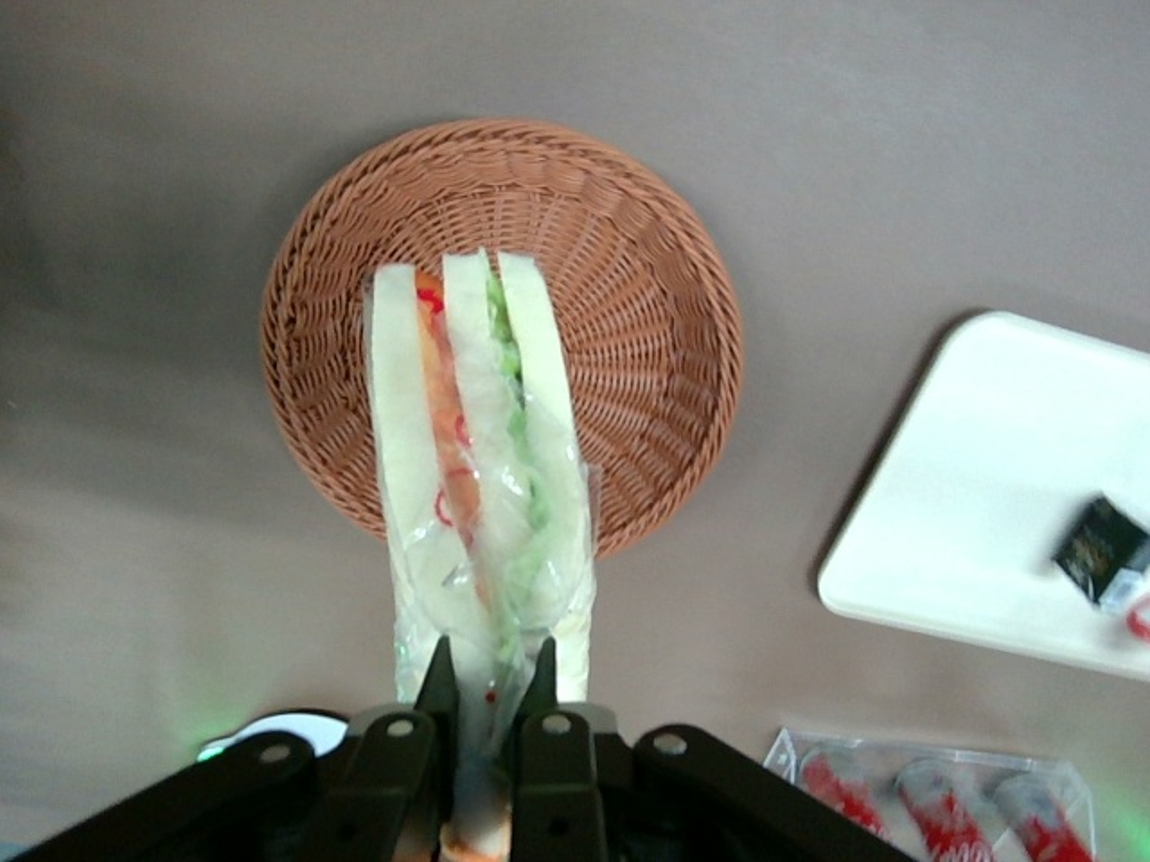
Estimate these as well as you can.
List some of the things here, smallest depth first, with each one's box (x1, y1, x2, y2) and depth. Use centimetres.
- brown wicker basket: [262, 120, 742, 557], 44.9 cm
- white tray: [819, 312, 1150, 681], 51.3 cm
- black packet: [1053, 496, 1150, 612], 53.1 cm
- red soda can: [800, 745, 889, 842], 64.3 cm
- red soda can: [897, 760, 995, 862], 65.4 cm
- clear plastic container: [764, 727, 1096, 862], 66.9 cm
- red soda can: [994, 774, 1092, 862], 67.0 cm

